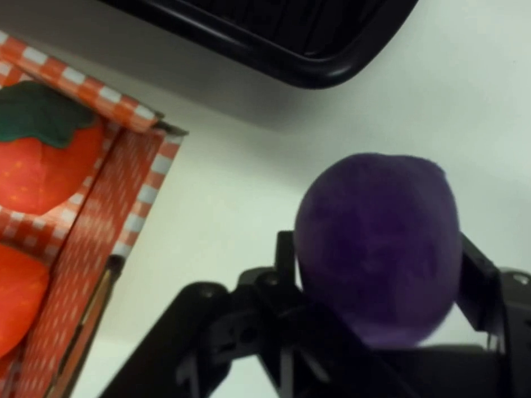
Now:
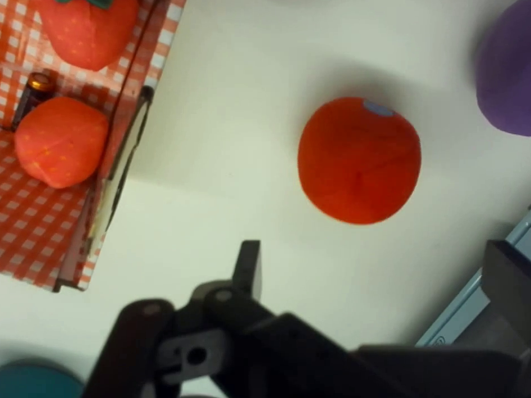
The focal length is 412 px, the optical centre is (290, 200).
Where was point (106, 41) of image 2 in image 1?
[59, 184]
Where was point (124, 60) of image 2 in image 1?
[78, 196]
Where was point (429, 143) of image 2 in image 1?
hidden
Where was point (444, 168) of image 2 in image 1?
hidden
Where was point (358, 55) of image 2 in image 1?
hidden
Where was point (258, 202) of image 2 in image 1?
hidden
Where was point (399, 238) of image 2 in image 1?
hidden
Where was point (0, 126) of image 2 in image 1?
out of view
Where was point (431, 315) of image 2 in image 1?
out of view
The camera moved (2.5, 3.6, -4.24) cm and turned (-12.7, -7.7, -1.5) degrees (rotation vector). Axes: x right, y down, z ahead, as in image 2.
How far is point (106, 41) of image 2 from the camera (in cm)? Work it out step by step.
Same point in image 1: (59, 184)
Lens distortion: small
With the camera's turn undone = (59, 184) rotated by (12.7, 7.7, 1.5) degrees = (122, 89)
Shift in y = 89 − 41 = 48 px
Pixels from centre = 89 − 200 = -111 px
Depth = (focal length × move down − pixels from centre × move ahead) ÷ shift = (412 × 3.6 − (-111) × (-4.24)) ÷ 48 = (1483.2 − 470.64) ÷ 48 = 1012.56 ÷ 48 = 21.1 cm
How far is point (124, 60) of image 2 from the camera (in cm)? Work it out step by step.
Same point in image 1: (78, 196)
Lens distortion: small
With the camera's turn undone = (78, 196) rotated by (12.7, 7.7, 1.5) degrees = (141, 101)
Shift in y = 101 − 60 = 41 px
Pixels from centre = 101 − 200 = -99 px
Depth = (focal length × move down − pixels from centre × move ahead) ÷ shift = (412 × 3.6 − (-99) × (-4.24)) ÷ 41 = (1483.2 − 419.76) ÷ 41 = 1063.44 ÷ 41 = 25.9 cm
